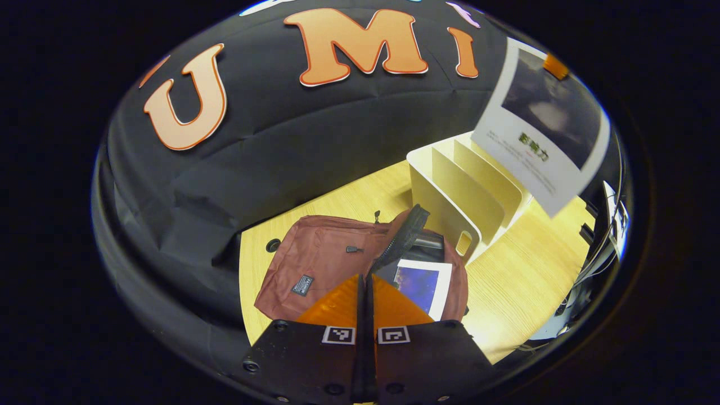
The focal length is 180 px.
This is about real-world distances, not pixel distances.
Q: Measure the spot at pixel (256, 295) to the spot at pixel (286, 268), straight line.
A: Around 20.0cm
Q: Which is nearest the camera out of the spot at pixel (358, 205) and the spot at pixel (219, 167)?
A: The spot at pixel (219, 167)
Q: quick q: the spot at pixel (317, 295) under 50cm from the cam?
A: Yes
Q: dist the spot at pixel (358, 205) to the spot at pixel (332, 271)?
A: Around 28.2cm
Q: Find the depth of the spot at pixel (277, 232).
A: Around 55.4cm
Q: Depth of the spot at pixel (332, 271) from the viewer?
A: Around 32.8cm
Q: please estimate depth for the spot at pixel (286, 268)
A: Around 32.6cm
